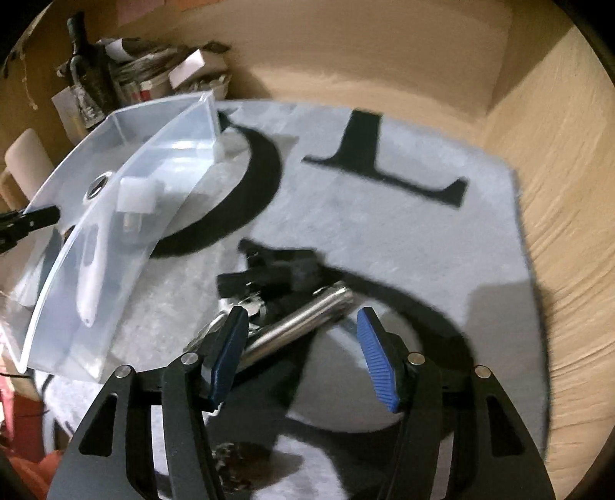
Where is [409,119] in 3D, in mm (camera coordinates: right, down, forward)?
(172, -215, 303)

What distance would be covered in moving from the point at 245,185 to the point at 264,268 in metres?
0.092

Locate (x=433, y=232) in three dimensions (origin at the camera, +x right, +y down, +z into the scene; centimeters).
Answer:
(10.8, -1.8, 17.2)

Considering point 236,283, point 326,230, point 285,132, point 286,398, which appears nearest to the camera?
point 286,398

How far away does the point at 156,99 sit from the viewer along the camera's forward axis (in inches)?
10.65

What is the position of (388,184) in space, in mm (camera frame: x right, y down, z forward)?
(81, -66, 202)

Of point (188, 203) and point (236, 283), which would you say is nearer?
point (236, 283)

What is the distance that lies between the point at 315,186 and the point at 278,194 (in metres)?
0.033

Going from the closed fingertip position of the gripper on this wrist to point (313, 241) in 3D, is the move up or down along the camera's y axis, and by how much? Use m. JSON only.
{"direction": "up", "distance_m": 0.046}

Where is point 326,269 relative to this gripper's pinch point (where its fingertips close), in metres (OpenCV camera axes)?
(0.016, -0.027, 0.027)

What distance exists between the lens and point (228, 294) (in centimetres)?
13.7

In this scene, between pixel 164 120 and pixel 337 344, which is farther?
pixel 164 120

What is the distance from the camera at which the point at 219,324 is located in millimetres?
132

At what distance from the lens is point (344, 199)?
7.51 inches

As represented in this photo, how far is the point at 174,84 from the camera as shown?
264 mm

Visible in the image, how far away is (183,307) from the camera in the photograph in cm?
14.0

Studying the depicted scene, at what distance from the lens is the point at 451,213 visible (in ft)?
0.601

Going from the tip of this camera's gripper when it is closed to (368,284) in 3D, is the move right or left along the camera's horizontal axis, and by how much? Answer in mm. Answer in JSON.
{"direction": "right", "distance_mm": 43}

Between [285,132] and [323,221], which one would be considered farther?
[285,132]

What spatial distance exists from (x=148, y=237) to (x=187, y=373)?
132 mm

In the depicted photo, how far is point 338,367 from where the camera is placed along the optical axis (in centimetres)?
12.1

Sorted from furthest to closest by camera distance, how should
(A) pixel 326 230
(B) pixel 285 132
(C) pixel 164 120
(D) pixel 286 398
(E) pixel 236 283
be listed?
1. (B) pixel 285 132
2. (C) pixel 164 120
3. (A) pixel 326 230
4. (E) pixel 236 283
5. (D) pixel 286 398

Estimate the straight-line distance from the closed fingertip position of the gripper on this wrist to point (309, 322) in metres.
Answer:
0.007

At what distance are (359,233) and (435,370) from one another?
12.0 centimetres

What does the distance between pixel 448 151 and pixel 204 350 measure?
0.980 ft

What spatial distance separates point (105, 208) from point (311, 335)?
0.146 meters

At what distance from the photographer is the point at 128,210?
0.127 m
